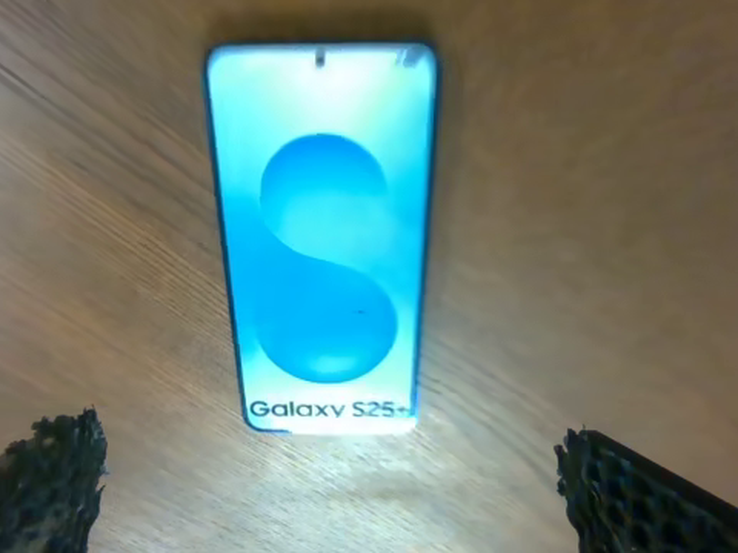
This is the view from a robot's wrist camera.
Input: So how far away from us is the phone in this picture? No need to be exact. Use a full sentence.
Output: The distance between the lens and the phone is 162 mm.
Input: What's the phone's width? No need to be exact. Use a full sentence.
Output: From the image, the width of the phone is estimated at 75 mm.
